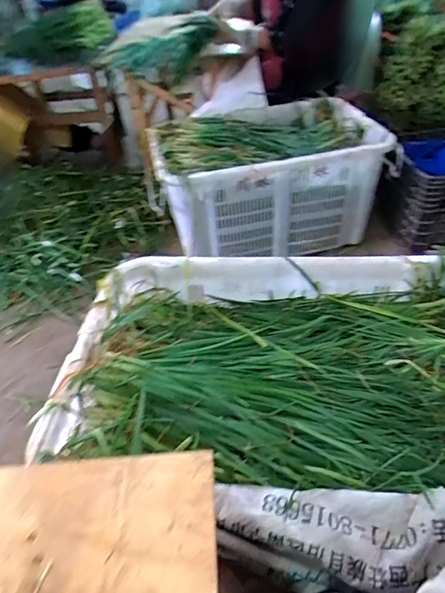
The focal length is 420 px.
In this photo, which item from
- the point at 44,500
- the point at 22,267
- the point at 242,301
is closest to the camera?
the point at 44,500

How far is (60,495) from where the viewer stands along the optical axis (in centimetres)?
33.5

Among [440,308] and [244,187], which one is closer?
[440,308]

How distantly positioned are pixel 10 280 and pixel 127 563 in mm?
1252

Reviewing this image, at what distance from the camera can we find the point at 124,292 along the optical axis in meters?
0.795

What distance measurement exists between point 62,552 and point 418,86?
1.383 meters

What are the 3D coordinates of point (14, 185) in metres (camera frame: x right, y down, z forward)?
(-0.736, -0.392, 1.480)

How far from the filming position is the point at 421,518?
0.424 metres

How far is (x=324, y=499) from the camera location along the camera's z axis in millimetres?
455

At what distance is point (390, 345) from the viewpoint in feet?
2.278

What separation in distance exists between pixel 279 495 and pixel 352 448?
150 millimetres

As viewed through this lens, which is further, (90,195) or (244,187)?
(90,195)

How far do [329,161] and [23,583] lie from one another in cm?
103.7

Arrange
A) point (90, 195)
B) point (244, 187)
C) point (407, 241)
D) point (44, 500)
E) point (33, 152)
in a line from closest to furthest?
point (44, 500), point (244, 187), point (407, 241), point (90, 195), point (33, 152)

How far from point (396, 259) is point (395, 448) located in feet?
1.106

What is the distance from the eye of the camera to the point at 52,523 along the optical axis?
1.046ft

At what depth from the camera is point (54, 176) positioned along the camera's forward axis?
157.1cm

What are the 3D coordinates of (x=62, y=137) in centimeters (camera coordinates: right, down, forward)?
(-71.9, -71.7, 188.4)

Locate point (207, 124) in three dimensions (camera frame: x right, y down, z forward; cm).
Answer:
(-4.3, -49.9, 120.8)

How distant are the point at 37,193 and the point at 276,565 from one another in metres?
1.426

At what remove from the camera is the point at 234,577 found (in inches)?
23.65

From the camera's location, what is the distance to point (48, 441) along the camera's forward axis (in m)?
0.553
